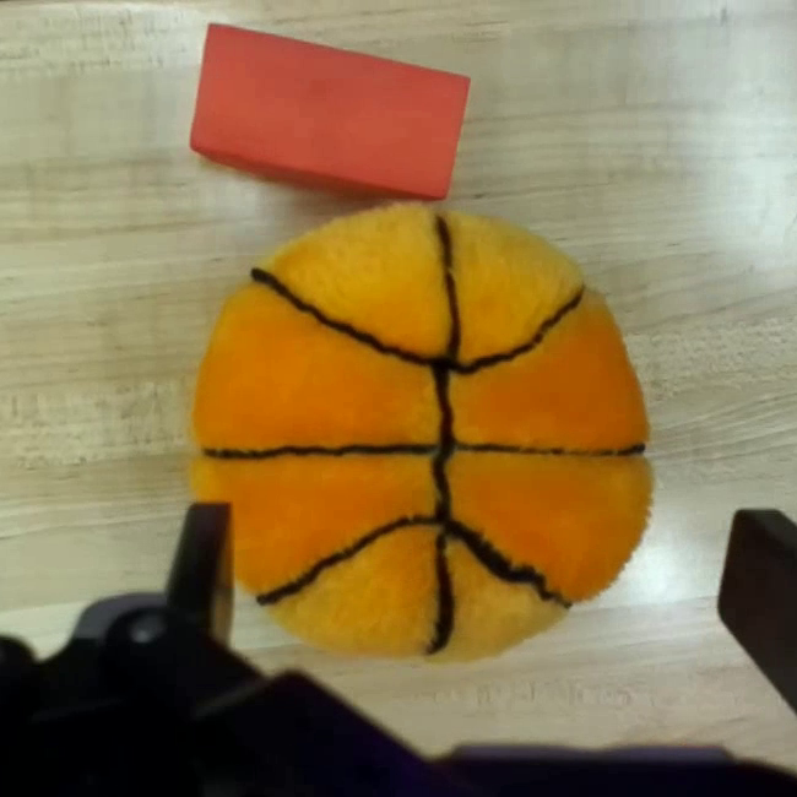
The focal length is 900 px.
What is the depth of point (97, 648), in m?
0.112
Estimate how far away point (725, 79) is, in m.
0.313
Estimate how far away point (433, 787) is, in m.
0.080
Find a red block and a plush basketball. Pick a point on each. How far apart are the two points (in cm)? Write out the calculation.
Red block: pixel (316, 114), depth ~ 27.0 cm
Plush basketball: pixel (419, 415), depth ~ 22.3 cm
Offset across the image ~ 9.5 cm
Depth offset = 27.0 - 22.3 = 4.7 cm
Distance = sqrt(offset across the image**2 + depth offset**2) = sqrt(9.5**2 + 4.7**2) = 10.6 cm
